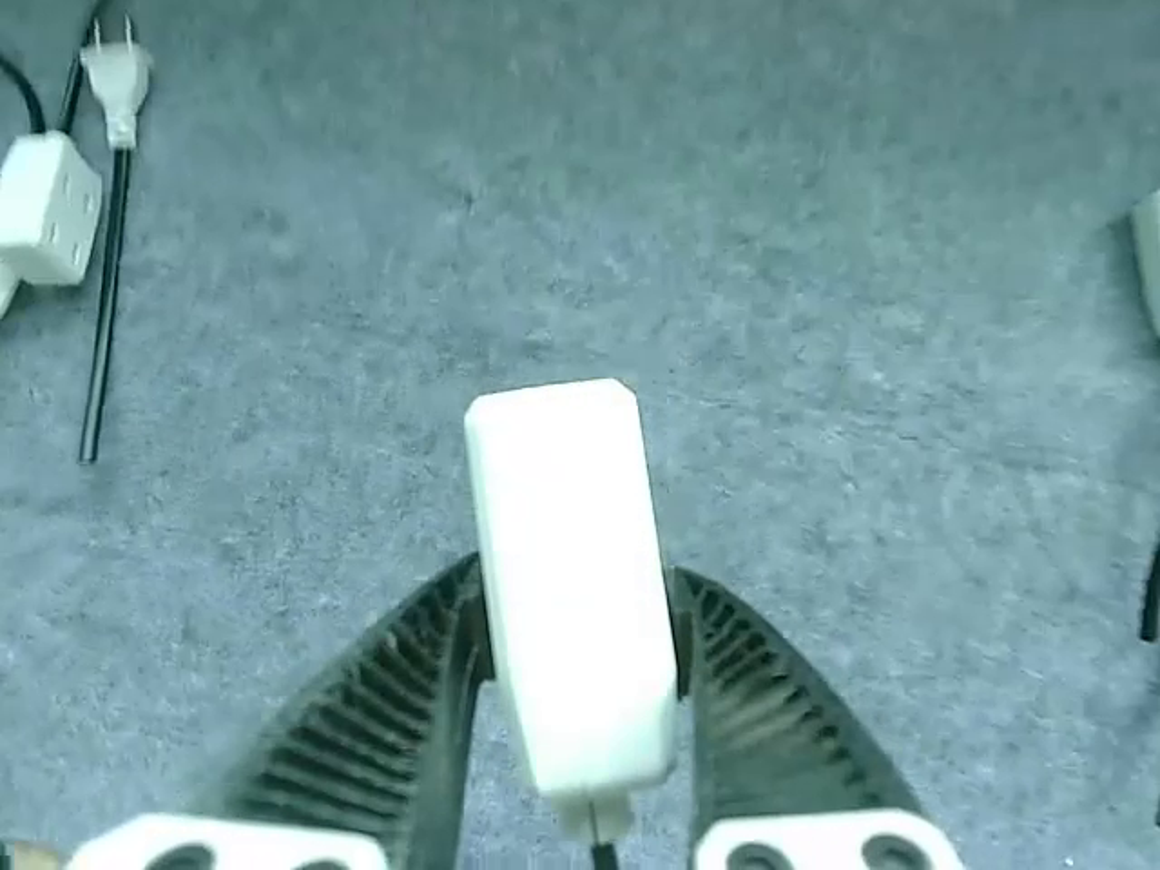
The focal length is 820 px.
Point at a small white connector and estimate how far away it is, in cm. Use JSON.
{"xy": [118, 64], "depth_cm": 31.3}
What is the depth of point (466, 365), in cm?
29.3
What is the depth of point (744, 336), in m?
0.289
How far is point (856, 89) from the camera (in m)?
0.301
